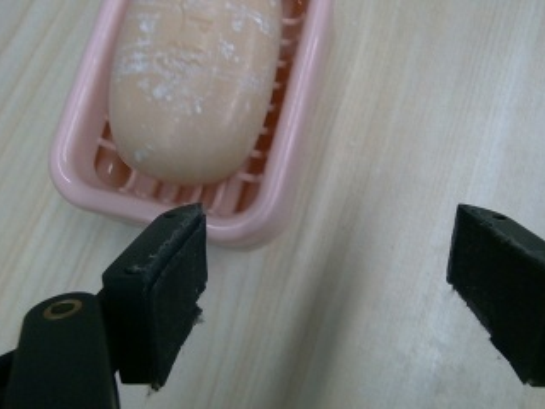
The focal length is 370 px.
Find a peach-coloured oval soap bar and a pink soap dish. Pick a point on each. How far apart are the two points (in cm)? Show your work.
Peach-coloured oval soap bar: at (196, 46), depth: about 12.2 cm
Pink soap dish: at (263, 210), depth: about 12.6 cm
Offset in the image plane: about 5.8 cm
Depth offset = 12.6 - 12.2 = 0.4 cm
Straight-line distance = sqrt(offset in the image plane^2 + depth offset^2) = sqrt(5.8^2 + 0.4^2) = 5.8 cm
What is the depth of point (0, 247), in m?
0.16
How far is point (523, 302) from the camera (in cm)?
7.3
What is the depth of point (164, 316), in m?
0.07
